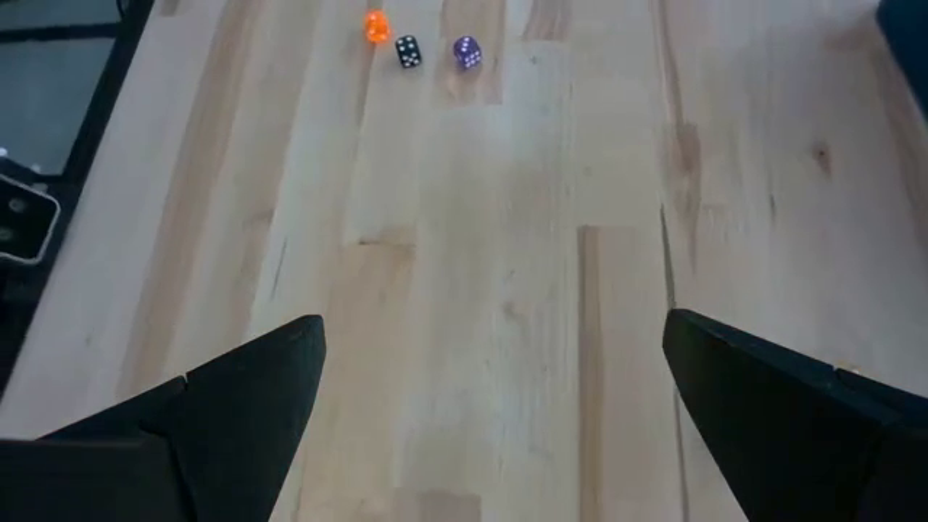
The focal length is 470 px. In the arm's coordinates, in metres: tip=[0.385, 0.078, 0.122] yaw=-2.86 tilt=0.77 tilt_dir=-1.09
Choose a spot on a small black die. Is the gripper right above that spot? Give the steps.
Small black die: pixel (408, 45)
Spot straight below the gripper: (535, 396)
Offset right in the image ≈ -0.066 m
Offset up in the image ≈ 0.213 m
Image right, in the arm's axes = (cos(yaw), sin(yaw)) = (cos(-2.86), sin(-2.86)) = (-0.961, -0.278)
Image up, in the arm's axes = (-sin(yaw), cos(yaw)) = (0.278, -0.961)
Move = offset right * image right + offset up * image up = -0.066 * (-0.961, -0.278) + 0.213 * (0.278, -0.961) = (0.123, -0.186) m
Target = tip + move = (0.385, 0.078) + (0.123, -0.186) = (0.508, -0.108) m
Length of the move = sqrt(0.123^2 + (-0.186)^2) = 0.223 m
Lined up (within 0.02 m)? 0.223 >= 0.02, so no
